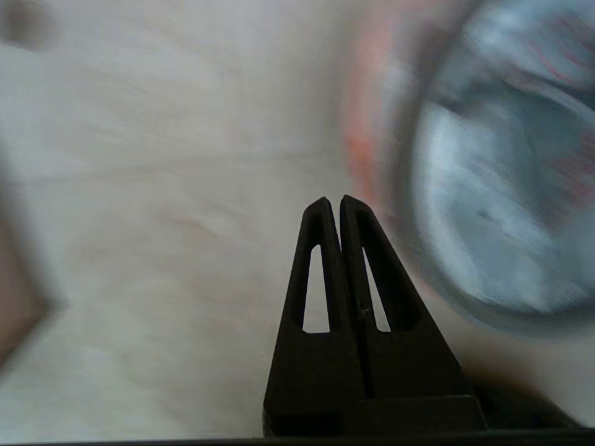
- Please compute the straight-line distance between the blurred bin at (525, 185) and point (42, 143).
- 54.0 cm
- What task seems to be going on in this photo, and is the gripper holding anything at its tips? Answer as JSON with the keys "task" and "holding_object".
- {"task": "moving a gripper near a lined round container", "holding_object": false}
- Say the depth of the blurred bin at (525, 185).
- 32.2 cm
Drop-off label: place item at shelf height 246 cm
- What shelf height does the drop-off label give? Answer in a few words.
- 246 cm
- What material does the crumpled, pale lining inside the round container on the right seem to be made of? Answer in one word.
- Plastic
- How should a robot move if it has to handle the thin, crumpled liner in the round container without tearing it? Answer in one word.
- Gently
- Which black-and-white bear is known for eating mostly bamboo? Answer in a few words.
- The giant panda
